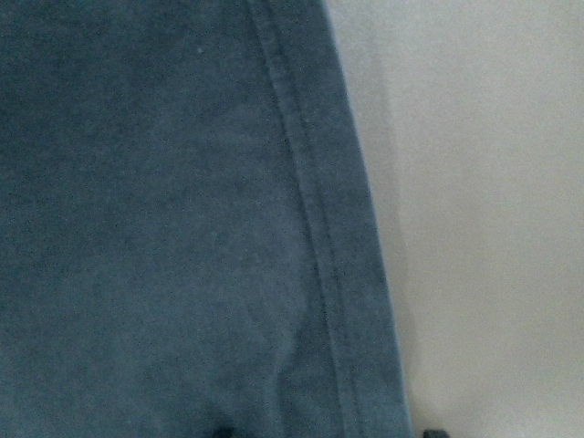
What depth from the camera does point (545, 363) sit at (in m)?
0.137

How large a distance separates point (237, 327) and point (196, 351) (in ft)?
0.053

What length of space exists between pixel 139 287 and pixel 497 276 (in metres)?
0.116

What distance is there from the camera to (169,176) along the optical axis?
136 millimetres

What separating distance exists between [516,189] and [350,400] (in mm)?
86

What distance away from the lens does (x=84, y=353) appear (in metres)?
0.139

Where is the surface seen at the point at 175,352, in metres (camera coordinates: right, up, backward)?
(-0.038, -0.044, -0.137)

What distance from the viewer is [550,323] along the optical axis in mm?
136

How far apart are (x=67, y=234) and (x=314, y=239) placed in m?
0.081

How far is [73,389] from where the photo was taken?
5.53 inches

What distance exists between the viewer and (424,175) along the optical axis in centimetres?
13.4

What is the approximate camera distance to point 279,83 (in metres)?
0.127

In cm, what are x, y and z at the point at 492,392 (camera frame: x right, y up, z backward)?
(6.6, -5.8, -13.9)

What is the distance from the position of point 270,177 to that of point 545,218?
88 mm

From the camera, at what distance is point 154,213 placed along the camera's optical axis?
137 mm

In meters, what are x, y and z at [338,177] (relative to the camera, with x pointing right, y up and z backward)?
(0.014, 0.012, -0.129)

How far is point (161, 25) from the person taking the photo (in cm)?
13.0

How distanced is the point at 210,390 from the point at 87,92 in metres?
0.105
